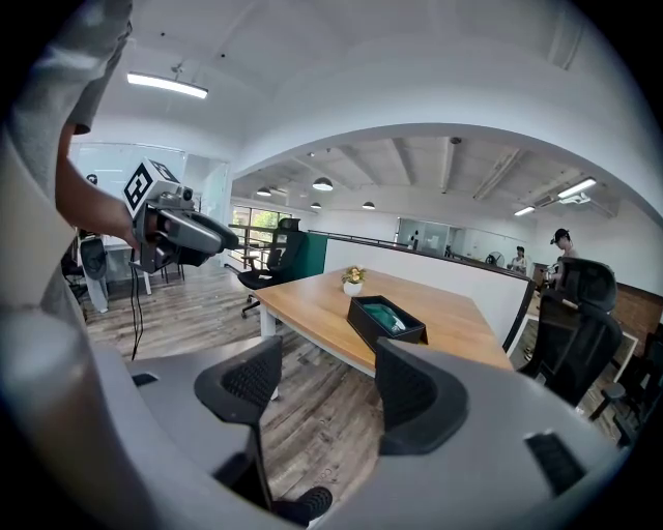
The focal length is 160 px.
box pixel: 385,321
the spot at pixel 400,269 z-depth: 4.1 feet.
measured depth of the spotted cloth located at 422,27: No spotted cloth in this image.
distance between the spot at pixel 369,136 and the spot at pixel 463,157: 11.3 feet.
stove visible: NO.
